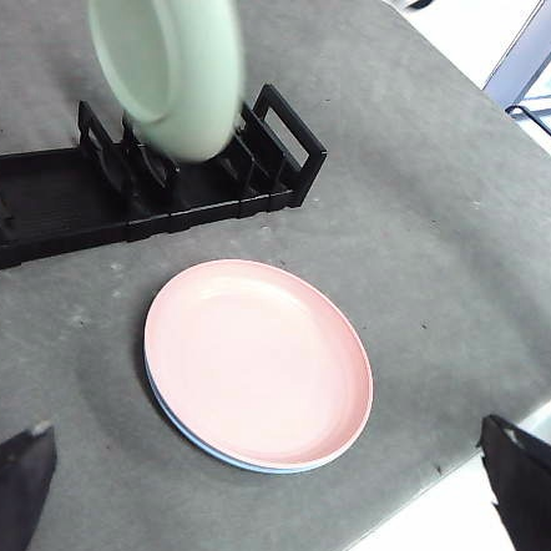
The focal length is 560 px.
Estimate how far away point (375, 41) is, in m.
1.017
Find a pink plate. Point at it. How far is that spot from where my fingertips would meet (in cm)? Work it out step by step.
Where the fingertips would meet: pixel (274, 435), depth ~ 12.3 cm
Pink plate: pixel (258, 364), depth ~ 49.6 cm
Ahead = object depth - fingertip depth = 49.6 - 12.3 = 37.3 cm
Right of the fingertips ~ -1.1 cm
Down from the fingertips ~ 2.7 cm
Total distance = sqrt(ahead**2 + right**2 + down**2) = sqrt(37.3**2 + (-1.1)**2 + 2.7**2) = 37.4 cm
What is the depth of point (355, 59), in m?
0.946
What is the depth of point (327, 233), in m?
0.647
